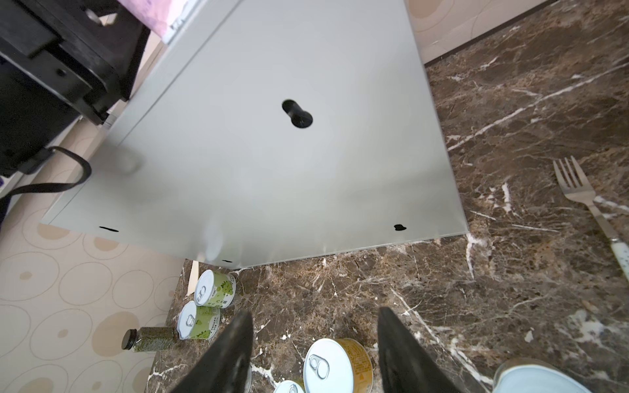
How long would a straight line from the surface at x=168, y=31 to the surface at x=421, y=320 be?

14 inches

Could you work out the distance between the surface at x=413, y=110 and the surface at x=470, y=375?

11 inches

What's the camera depth reading for the surface at x=330, y=91?

5 inches

Please determine how far apart the surface at x=330, y=91 and the surface at x=219, y=221 are.

9 inches

I want to know how far the surface at x=421, y=320 is from the camera.

12 inches

I need to know: is the surface at x=168, y=31 over 10 inches from the camera?

No

depth from camera for the surface at x=322, y=329

15 inches

Does the camera see the surface at x=413, y=110 at a greater distance than the surface at x=219, y=221?

No

